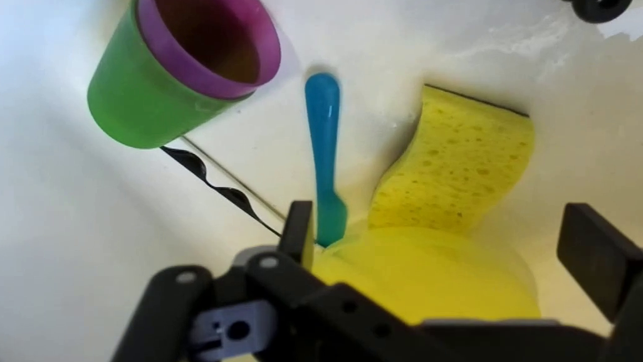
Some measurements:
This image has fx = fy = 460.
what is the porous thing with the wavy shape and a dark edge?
It's a yellow sponge.
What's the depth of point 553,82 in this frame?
26.1 cm, roughly.
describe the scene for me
Wrist or gripper view looking down at a pale, slightly marked surface, with dark gripper parts along the bottom and right. There are nested cups, a plastic utensil, a sponge and a rounded yellow item partly behind the gripper. A thin dark strip with a wavy edge lies near the cups, and part of a black object shows at the top right.
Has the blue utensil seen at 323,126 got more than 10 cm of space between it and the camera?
yes
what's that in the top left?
Two stacked cups, purple inside green
